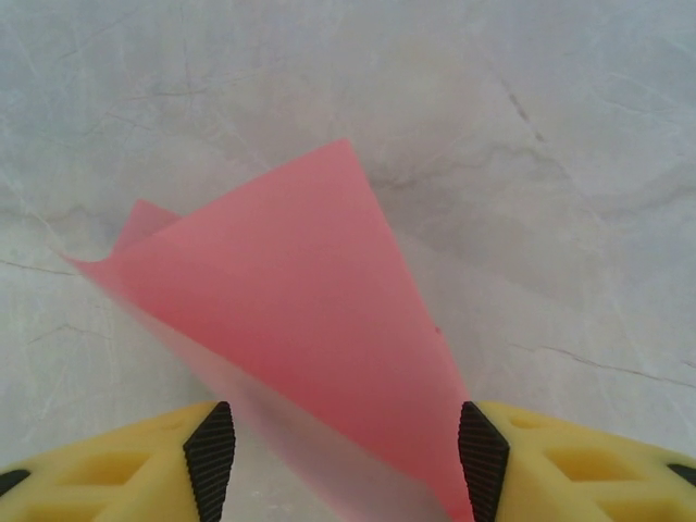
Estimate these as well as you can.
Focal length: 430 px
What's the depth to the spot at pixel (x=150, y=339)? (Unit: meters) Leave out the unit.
0.12
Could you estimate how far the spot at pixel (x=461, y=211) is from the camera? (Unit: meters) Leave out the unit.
0.13
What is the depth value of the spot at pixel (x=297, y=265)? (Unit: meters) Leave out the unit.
0.12
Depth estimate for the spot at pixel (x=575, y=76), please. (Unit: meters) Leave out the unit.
0.13
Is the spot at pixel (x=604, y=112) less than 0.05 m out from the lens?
Nope.
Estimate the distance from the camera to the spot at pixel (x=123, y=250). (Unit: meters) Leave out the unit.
0.12
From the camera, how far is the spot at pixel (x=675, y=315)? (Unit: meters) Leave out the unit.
0.13
